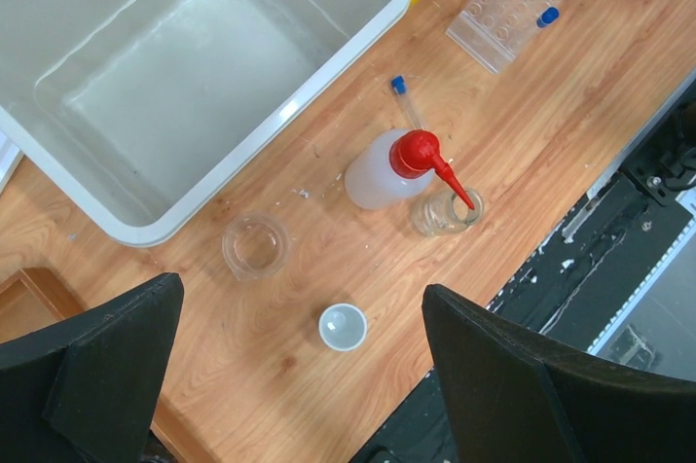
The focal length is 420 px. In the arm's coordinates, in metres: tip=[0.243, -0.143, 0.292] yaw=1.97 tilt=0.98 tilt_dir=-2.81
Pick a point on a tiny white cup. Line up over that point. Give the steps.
Tiny white cup: pixel (342, 324)
Where the gripper would land: (275, 280)
Gap right in the image ≈ 0.064 m
Gap up in the image ≈ -0.041 m
Image right, in the arm's axes = (cos(yaw), sin(yaw)) = (cos(1.97), sin(1.97)) = (-0.389, 0.921)
Image up, in the arm's axes = (-sin(yaw), cos(yaw)) = (-0.921, -0.389)
Move = gap right × image right + gap up × image up = 0.064 × (-0.389, 0.921) + (-0.041) × (-0.921, -0.389) = (0.013, 0.075) m
Target = tip + move = (0.243, -0.143) + (0.013, 0.075) = (0.256, -0.068) m
Length of the move = √(0.013² + 0.075²) = 0.076 m
Lined up before the move (within 0.02 m)? 0.076 ≥ 0.02, so no
